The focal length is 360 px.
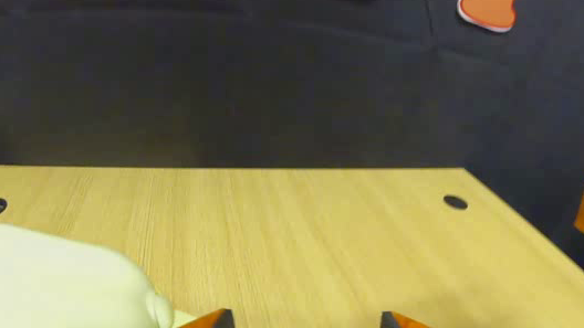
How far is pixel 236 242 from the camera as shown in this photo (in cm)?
54.4

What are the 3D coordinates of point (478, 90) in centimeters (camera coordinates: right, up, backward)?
(41.8, 19.3, -70.5)

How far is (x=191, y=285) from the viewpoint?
1.481 ft

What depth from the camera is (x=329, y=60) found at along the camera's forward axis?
1.931 ft

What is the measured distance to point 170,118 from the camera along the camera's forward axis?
0.587 metres

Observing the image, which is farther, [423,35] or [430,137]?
[430,137]

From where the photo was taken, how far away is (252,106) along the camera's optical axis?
2.023ft

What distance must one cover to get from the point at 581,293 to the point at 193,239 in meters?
0.719

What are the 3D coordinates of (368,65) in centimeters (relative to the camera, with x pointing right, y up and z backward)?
(13.9, 20.6, -61.5)

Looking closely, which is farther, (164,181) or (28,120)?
(164,181)

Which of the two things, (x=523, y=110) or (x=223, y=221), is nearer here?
(x=223, y=221)

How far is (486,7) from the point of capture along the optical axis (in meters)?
0.547

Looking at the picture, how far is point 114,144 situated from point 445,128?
70.8 cm

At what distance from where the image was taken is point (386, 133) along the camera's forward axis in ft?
2.422

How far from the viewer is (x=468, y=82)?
68.5 centimetres

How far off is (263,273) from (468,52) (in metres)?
0.614

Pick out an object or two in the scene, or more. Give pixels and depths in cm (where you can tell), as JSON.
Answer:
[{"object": "wooden table", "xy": [314, 237], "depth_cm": 57.3}, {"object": "cream suitcase", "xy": [21, 309]}]

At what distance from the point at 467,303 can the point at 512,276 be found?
5.45 inches
